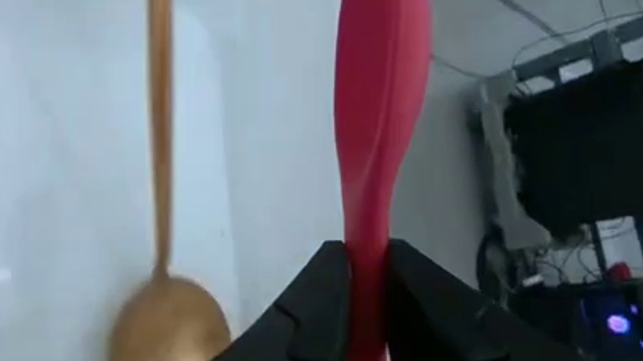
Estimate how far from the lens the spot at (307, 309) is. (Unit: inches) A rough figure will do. approx. 3 in
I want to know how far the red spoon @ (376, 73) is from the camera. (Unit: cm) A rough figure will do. approx. 10 cm
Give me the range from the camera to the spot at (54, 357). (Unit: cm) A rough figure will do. approx. 16 cm
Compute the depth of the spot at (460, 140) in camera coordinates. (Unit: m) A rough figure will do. approx. 2.11 m
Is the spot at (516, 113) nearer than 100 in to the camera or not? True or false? true
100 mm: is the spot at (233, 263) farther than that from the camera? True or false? true
